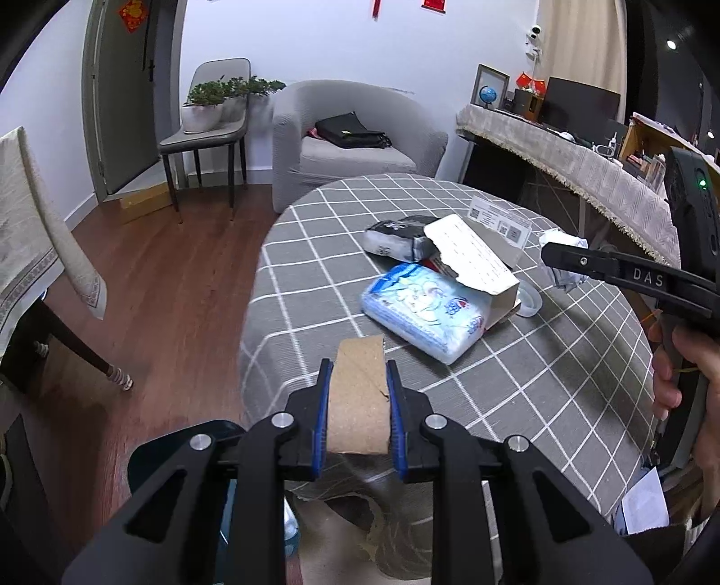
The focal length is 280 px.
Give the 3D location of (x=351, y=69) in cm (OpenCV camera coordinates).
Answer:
(-3.8, -127.9, 115.2)

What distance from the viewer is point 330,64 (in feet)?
3.647

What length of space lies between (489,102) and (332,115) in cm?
97.2

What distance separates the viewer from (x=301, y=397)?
0.094m

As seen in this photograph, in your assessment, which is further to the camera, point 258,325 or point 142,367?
point 142,367

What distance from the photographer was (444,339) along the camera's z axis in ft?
0.481

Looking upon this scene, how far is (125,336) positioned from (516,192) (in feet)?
7.033

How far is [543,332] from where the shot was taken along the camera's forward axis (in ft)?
0.649

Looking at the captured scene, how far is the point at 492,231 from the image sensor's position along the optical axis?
252 millimetres

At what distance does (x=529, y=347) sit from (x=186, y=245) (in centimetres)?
127.3

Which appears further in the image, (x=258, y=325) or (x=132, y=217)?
(x=132, y=217)

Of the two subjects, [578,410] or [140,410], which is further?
[140,410]

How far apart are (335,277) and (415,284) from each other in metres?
0.063

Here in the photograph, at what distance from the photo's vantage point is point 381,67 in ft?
3.790

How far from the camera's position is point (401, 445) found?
0.245 feet

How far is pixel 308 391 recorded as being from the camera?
0.097 metres

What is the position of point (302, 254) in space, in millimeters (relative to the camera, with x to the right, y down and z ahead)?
(-46, -37, 224)
